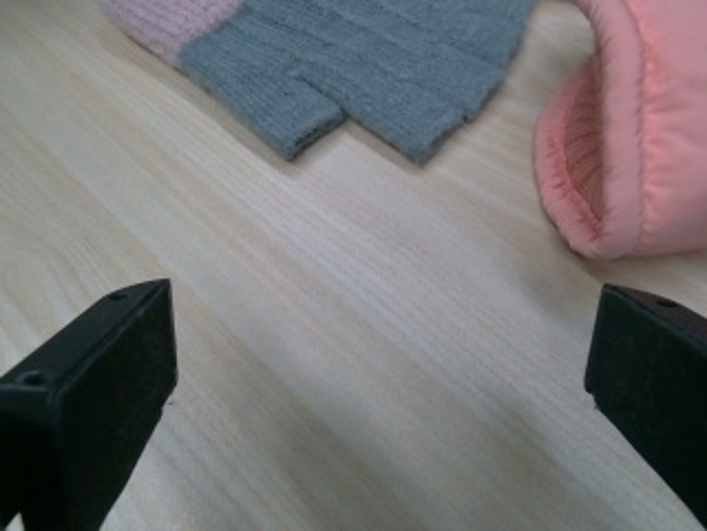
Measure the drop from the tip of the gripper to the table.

22 mm

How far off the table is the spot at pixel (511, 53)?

0 mm

